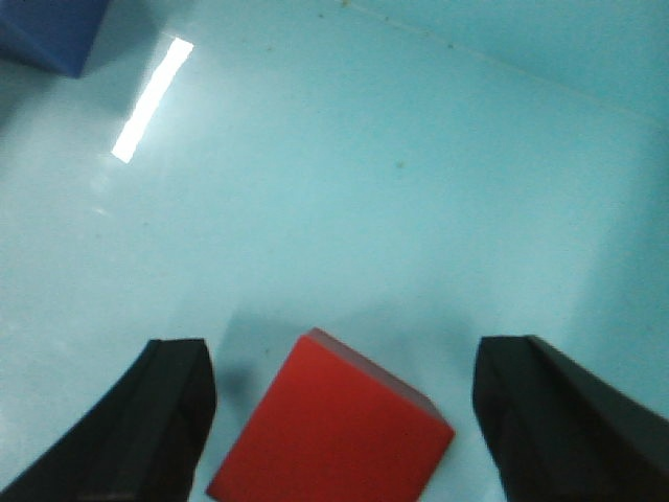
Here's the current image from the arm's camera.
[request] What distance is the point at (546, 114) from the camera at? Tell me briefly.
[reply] Its depth is about 149mm.
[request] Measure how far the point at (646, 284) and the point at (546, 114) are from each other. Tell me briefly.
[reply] About 54mm, straight-line.
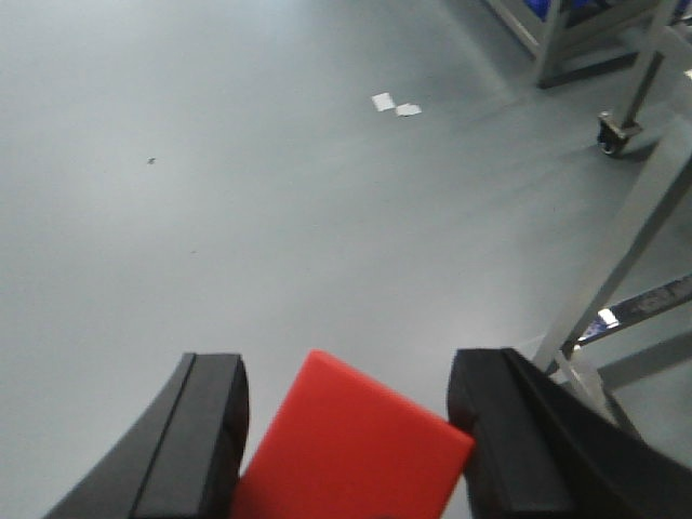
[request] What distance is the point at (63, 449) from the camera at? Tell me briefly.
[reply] Its depth is about 1090mm.
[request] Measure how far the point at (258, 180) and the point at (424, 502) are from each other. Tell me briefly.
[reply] About 1352mm, straight-line.
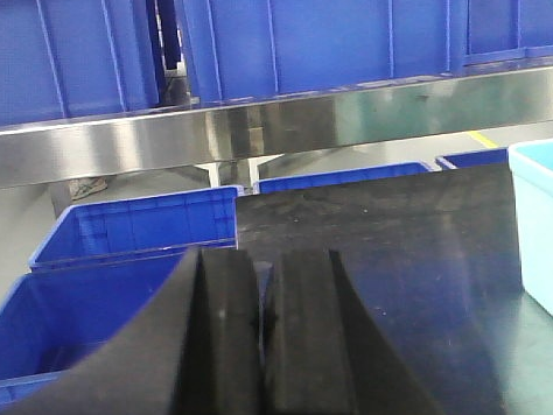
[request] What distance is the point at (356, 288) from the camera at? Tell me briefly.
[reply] Its depth is about 451mm.
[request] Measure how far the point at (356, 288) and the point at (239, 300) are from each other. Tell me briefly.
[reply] About 357mm, straight-line.
